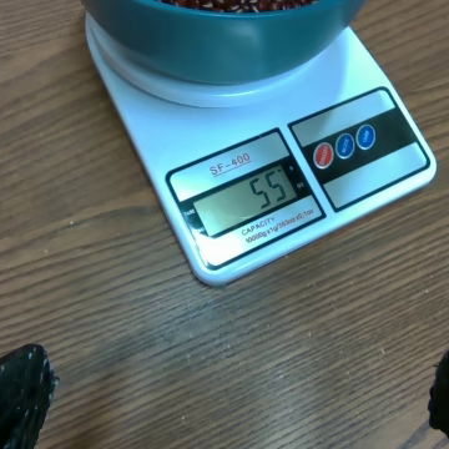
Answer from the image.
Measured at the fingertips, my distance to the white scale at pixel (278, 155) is 14.2 cm.
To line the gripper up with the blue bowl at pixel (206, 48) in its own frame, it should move 1.7 cm to the left and 6.5 cm up.
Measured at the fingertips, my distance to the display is 11.9 cm.
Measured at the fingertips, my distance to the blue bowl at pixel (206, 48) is 12.6 cm.
